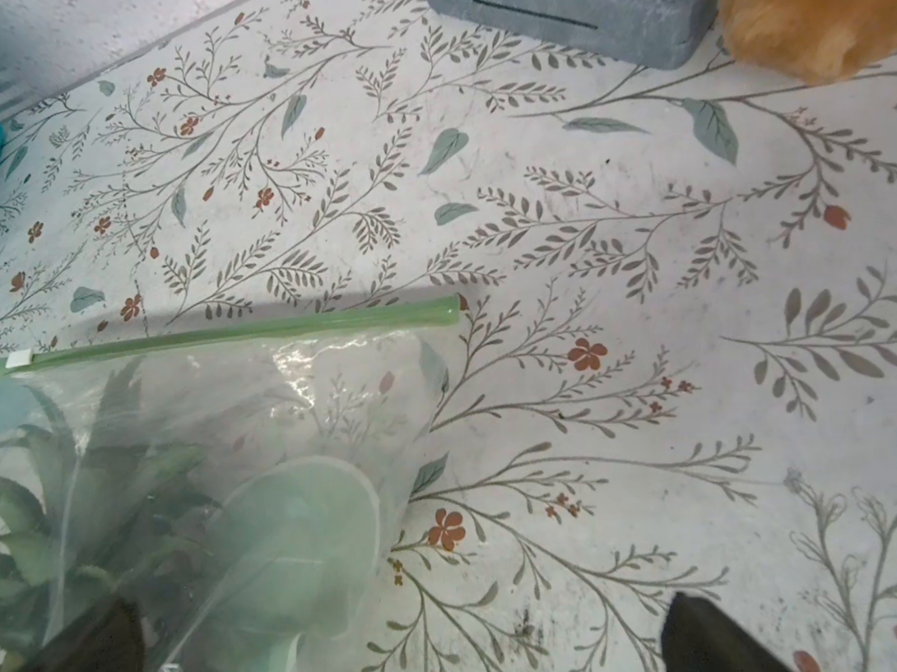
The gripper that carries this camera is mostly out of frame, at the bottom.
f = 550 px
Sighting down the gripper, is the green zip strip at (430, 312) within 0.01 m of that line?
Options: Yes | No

No

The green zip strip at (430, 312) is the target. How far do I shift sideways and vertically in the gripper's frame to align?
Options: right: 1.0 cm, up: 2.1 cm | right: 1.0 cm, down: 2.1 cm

right: 1.0 cm, down: 2.1 cm

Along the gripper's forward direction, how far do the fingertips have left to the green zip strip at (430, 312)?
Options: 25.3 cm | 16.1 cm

16.1 cm

